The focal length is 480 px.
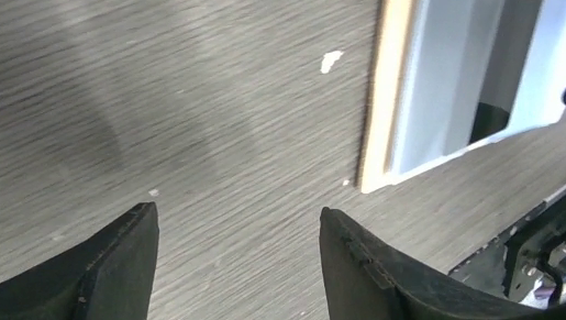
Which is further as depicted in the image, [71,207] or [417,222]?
[417,222]

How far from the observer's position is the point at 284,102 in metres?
0.181

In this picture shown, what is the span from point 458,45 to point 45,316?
7.81 inches

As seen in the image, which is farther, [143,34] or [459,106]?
[459,106]

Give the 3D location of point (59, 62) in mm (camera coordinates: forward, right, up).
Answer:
(126, -62, 27)

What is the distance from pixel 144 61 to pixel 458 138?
6.66 inches

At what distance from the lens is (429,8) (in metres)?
0.191

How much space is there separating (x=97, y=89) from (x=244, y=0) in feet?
0.179

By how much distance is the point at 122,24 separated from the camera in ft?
0.433

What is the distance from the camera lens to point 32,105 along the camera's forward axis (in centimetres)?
12.7

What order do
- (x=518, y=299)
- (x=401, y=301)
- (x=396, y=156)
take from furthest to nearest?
1. (x=518, y=299)
2. (x=396, y=156)
3. (x=401, y=301)

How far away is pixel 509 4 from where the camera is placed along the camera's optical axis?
22.3 centimetres

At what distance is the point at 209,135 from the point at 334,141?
6.3 centimetres

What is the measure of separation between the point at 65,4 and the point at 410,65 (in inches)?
5.28

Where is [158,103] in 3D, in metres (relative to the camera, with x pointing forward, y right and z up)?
(0.150, -0.040, 0.018)

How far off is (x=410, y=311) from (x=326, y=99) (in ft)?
0.426

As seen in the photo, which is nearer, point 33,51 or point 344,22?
point 33,51

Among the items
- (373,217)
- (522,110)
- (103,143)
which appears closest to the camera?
(103,143)

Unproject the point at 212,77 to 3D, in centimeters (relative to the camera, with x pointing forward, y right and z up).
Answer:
(15.7, -2.4, 2.8)

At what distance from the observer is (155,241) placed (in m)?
0.144

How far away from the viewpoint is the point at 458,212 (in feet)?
0.994

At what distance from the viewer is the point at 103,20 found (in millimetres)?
128

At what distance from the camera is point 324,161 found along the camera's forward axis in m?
0.209
